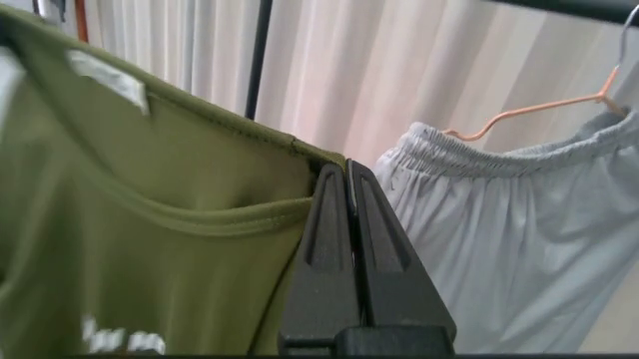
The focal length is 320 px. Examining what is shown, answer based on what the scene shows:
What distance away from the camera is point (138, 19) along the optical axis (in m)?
2.180

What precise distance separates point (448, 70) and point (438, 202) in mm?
833

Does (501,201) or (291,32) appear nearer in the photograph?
(501,201)

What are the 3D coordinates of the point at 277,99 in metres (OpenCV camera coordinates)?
(-0.184, -0.384, 1.543)

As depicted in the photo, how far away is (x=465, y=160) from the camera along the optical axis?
327mm

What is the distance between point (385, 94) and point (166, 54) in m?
1.553

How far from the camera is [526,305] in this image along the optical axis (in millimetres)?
454

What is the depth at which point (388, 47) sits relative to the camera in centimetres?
114.0

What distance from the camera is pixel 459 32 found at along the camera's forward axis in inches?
38.44

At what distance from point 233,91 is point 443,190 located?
5.145 feet

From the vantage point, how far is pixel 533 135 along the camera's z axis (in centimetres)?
90.3

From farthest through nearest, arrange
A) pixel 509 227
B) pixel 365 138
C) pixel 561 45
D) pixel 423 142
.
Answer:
pixel 365 138 > pixel 561 45 > pixel 509 227 > pixel 423 142

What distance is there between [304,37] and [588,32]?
945mm

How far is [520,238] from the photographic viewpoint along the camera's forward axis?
1.264 ft

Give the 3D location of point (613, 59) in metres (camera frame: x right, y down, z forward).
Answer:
(0.709, -0.287, 0.762)

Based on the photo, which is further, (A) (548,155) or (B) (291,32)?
(B) (291,32)

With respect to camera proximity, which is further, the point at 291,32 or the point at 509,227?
the point at 291,32

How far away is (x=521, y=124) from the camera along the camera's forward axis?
0.918 metres

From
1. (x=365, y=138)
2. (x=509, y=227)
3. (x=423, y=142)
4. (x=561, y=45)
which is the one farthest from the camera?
(x=365, y=138)

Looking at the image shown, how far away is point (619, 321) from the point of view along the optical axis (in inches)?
33.36

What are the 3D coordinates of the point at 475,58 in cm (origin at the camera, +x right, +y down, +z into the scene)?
(48.2, -36.6, 96.7)

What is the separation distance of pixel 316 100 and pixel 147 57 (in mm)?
1531

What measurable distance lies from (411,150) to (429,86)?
2.765 ft
